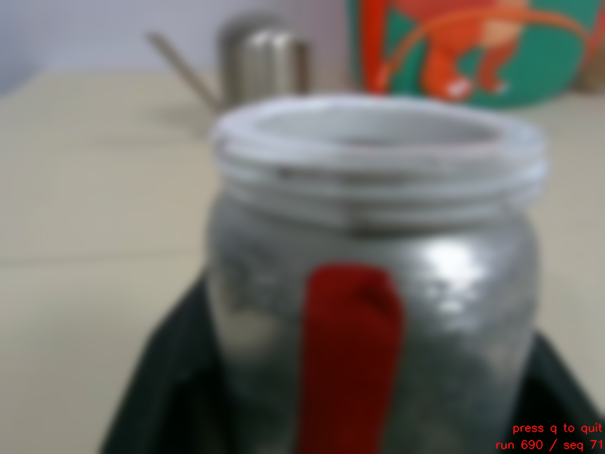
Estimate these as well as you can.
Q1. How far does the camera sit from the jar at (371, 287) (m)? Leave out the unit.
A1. 0.059

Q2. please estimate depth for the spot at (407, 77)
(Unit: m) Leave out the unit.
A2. 0.423

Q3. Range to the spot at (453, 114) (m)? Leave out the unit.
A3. 0.073

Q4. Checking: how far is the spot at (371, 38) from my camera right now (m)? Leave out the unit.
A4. 0.436

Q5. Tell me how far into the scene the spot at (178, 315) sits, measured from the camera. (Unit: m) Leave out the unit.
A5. 0.069

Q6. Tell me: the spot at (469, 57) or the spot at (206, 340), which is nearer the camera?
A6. spot at (206, 340)

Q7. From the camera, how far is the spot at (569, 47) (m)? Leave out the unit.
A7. 0.405

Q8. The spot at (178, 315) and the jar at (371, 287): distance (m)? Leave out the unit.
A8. 0.035

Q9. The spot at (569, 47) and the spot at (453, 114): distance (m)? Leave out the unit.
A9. 0.451

